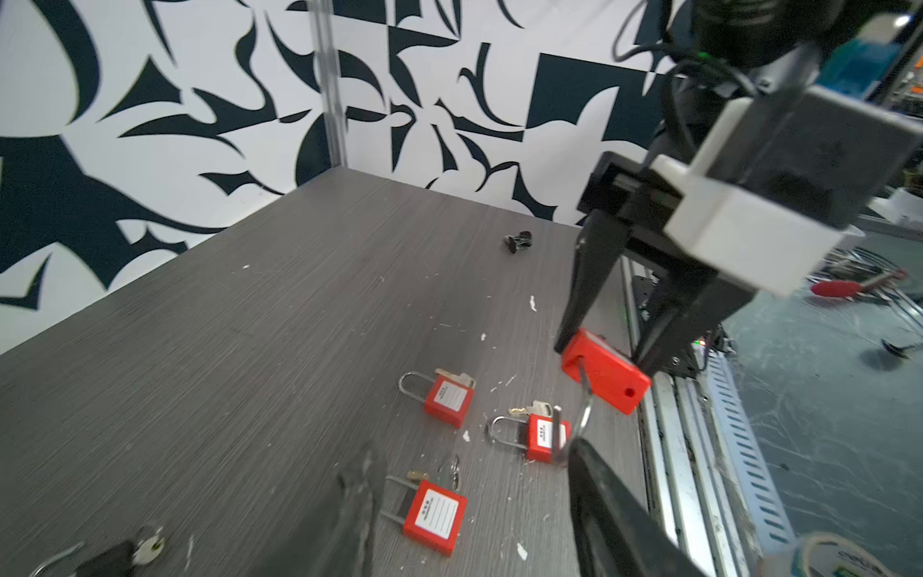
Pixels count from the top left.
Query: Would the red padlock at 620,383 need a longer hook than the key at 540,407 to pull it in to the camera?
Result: no
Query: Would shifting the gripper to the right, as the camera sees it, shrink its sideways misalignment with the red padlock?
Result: yes
